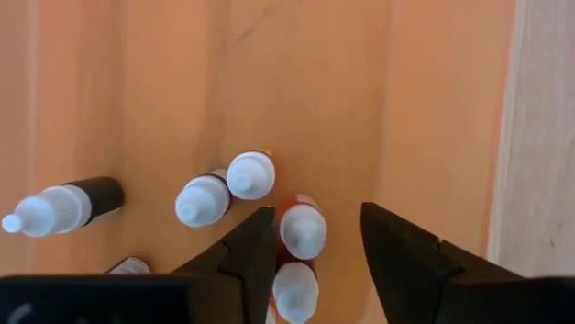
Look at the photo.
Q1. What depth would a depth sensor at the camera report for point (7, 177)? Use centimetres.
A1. 13.6

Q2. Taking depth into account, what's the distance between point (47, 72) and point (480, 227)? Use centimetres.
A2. 21.1

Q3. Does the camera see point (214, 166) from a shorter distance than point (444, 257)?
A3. No.

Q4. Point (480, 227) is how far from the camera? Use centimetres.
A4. 13.6

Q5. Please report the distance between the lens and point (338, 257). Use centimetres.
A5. 13.7

